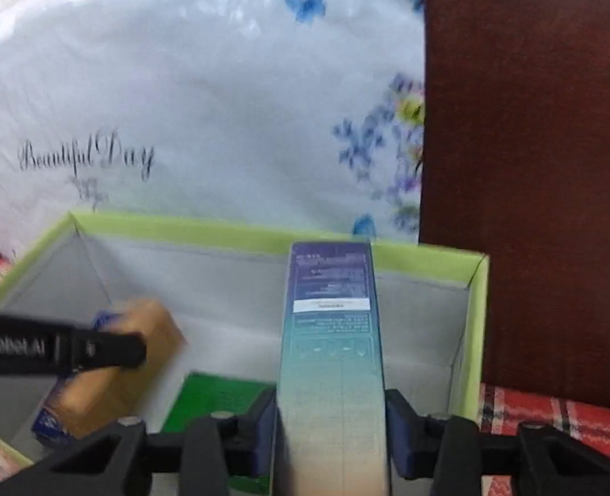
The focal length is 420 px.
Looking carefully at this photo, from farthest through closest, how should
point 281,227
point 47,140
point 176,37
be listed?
point 47,140
point 281,227
point 176,37

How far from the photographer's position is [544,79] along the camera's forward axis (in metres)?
0.142

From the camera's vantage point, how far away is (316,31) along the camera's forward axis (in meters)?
0.169

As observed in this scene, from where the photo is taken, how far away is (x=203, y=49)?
0.630 ft

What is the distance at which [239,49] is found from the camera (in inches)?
7.31

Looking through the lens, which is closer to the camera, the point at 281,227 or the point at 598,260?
the point at 598,260

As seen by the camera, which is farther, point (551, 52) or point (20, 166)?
point (20, 166)

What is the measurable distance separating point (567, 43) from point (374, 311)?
134mm

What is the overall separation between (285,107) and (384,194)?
0.063 meters

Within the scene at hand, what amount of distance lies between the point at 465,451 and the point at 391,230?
0.478 feet

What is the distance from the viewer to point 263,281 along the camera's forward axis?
24.2 cm

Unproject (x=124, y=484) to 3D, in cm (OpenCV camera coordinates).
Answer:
(-3.2, 4.0, 6.0)

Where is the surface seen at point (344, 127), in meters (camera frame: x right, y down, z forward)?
(0.018, -0.056, 0.189)

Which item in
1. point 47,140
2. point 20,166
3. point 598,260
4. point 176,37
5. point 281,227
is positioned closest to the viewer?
point 598,260

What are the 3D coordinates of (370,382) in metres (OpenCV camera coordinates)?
(0.021, 0.042, 0.127)

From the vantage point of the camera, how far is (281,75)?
18.6 centimetres

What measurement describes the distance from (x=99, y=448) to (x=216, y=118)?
176mm

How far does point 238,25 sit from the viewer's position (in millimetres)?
179

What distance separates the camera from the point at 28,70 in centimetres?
24.1

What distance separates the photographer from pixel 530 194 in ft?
0.559

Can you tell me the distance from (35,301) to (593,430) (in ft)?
1.206

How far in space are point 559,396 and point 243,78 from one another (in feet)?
0.849

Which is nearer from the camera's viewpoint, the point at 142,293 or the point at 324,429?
the point at 324,429
